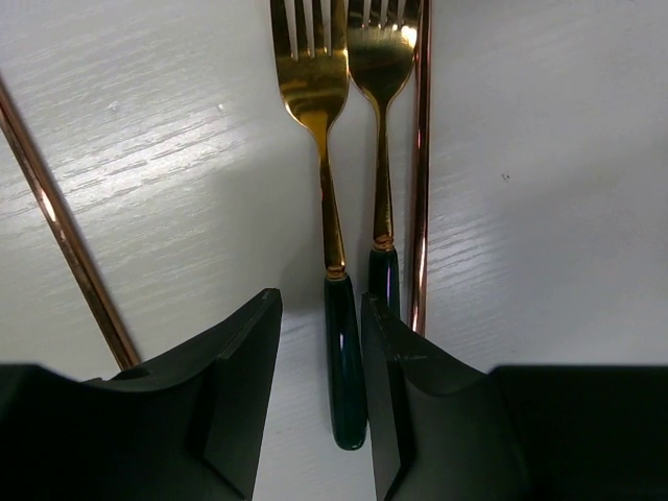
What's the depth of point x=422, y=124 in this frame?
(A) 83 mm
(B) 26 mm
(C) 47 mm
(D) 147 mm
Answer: D
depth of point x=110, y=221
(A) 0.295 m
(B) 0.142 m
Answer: B
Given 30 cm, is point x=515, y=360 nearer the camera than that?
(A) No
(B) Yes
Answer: B
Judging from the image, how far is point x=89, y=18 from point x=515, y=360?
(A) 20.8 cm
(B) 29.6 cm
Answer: A
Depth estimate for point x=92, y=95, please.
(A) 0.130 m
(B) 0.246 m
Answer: A
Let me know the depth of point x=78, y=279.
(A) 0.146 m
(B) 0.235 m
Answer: A
